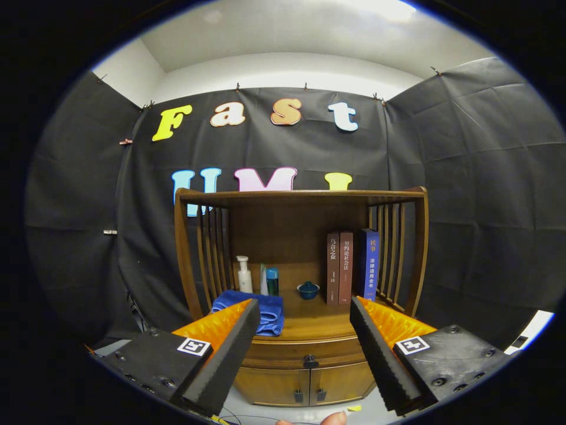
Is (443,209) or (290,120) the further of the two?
(290,120)

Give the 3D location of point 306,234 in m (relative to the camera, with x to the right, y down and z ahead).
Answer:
(0.084, 0.092, 0.696)

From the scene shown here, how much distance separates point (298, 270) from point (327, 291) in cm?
18.6

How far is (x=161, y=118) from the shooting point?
1.03 m

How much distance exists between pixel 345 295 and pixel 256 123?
1.11 m

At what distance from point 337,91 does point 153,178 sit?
1.43 m

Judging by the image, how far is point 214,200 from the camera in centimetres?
40.3

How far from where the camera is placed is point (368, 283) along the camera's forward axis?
49.0 cm

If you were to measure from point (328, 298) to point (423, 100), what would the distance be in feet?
4.56

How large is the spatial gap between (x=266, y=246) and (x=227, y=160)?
64.0cm

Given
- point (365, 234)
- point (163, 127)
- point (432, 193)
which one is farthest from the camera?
point (163, 127)

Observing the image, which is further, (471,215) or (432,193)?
(432,193)

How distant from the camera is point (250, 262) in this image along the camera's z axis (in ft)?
2.29

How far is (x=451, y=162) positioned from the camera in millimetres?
675

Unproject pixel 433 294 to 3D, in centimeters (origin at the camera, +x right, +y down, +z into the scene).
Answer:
(78.8, 49.8, 70.4)

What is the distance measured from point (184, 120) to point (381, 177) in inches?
53.62

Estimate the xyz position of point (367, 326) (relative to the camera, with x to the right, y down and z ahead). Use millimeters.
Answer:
(49, 80, 89)

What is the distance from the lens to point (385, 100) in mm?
1154

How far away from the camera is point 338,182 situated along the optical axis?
1.06 metres

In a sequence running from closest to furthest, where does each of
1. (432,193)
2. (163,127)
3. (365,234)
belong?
(365,234), (432,193), (163,127)

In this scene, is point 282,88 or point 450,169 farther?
point 282,88

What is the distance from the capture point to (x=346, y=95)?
1132mm

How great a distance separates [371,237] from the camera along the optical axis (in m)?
0.50
